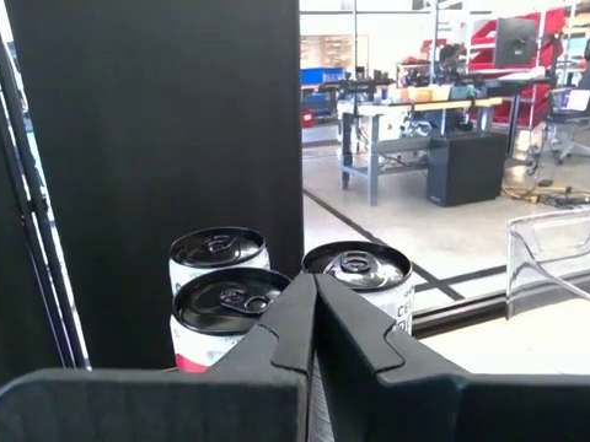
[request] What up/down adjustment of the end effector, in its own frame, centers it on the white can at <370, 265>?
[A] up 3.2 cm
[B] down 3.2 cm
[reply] B
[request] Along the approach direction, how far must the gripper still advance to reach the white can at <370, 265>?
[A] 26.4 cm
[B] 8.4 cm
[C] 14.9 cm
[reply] B
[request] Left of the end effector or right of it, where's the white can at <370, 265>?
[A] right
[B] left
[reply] A
